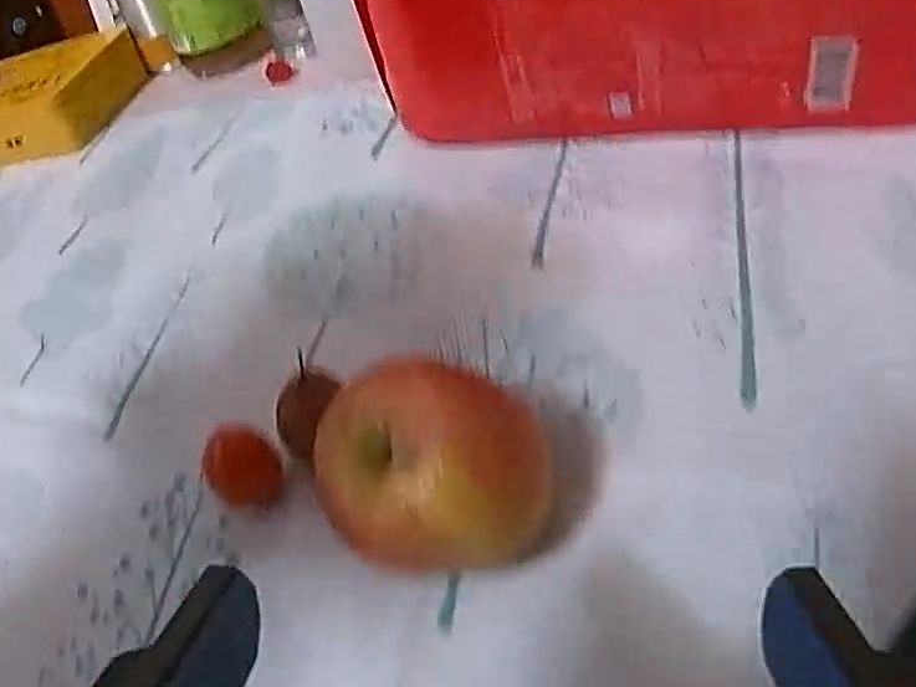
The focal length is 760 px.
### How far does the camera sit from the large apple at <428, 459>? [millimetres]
About 194 millimetres.

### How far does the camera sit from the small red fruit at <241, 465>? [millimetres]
About 241 millimetres.

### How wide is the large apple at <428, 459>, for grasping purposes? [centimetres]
Looks like 6.7 centimetres.

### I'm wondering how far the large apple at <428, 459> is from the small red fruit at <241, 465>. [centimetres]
Straight line: 8.4 centimetres.

